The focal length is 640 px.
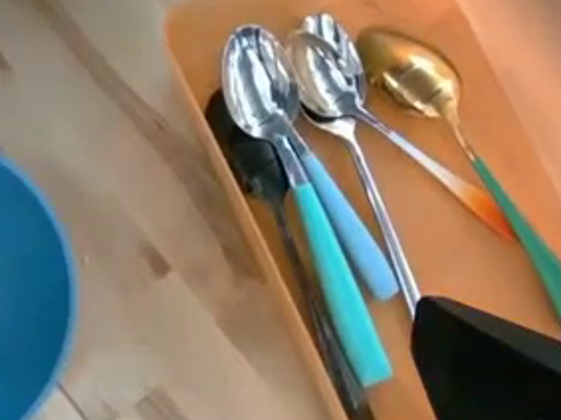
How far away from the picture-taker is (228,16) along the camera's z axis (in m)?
0.32

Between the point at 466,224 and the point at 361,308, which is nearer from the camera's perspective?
the point at 361,308

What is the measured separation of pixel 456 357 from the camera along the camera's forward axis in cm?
10.2

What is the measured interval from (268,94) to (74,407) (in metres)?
0.19

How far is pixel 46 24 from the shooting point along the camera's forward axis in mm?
349

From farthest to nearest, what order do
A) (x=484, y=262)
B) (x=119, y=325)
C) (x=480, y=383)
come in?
(x=484, y=262), (x=119, y=325), (x=480, y=383)

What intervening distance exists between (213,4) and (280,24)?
6.6cm

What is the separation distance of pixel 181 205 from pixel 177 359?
3.28 inches

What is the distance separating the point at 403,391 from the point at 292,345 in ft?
0.21

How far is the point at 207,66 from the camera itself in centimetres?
34.2

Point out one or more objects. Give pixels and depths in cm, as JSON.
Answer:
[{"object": "orange cutlery tray", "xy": [474, 127], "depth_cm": 39.0}]

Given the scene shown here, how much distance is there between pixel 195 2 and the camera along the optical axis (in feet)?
0.98

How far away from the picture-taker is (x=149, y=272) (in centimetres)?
34.4

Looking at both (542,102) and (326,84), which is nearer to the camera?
(326,84)

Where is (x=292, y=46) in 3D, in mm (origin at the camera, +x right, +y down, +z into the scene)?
(5, -85, 345)

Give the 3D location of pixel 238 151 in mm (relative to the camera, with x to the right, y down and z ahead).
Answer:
(-23, -31, 344)

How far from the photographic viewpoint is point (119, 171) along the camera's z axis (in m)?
0.35

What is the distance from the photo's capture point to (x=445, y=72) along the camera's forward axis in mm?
373
